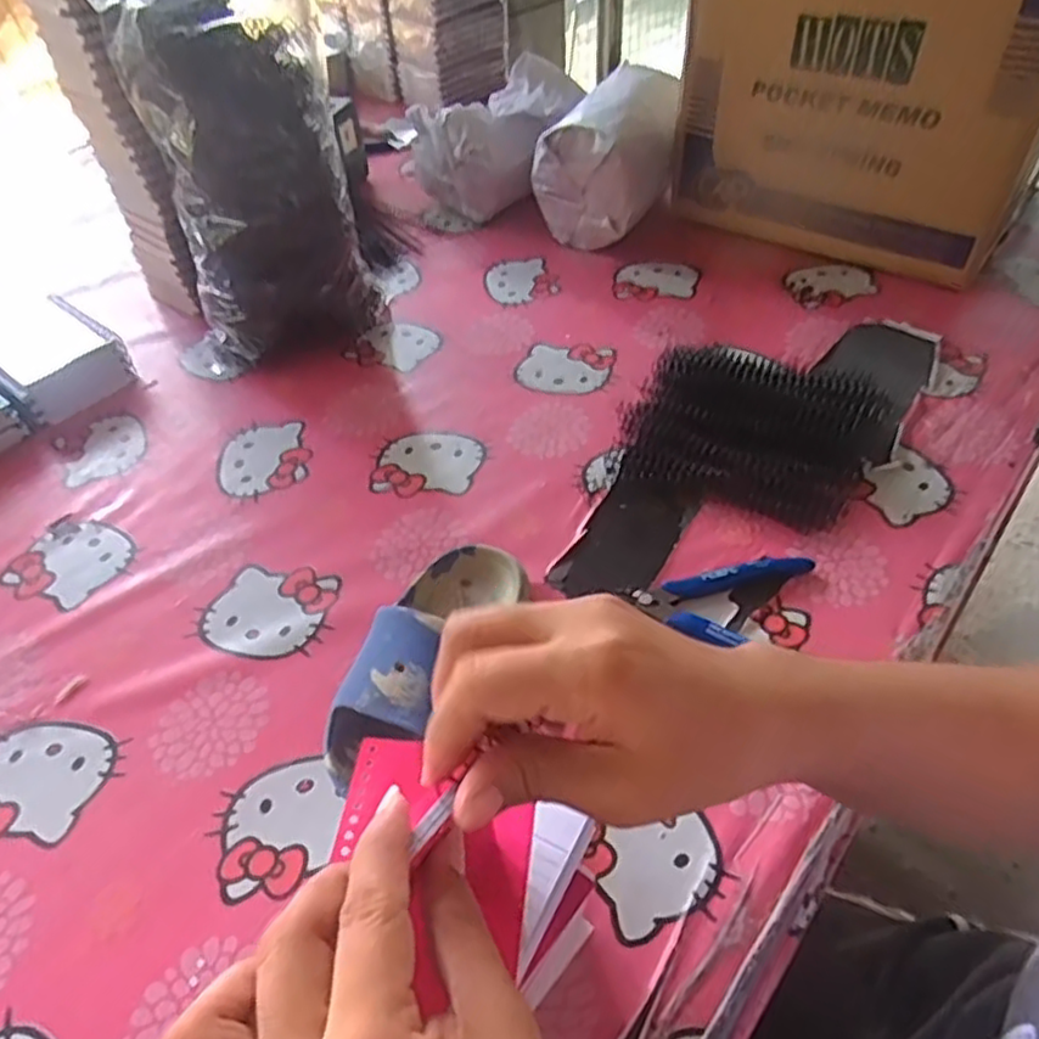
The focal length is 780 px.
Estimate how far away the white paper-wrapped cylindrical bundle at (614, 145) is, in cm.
79.0
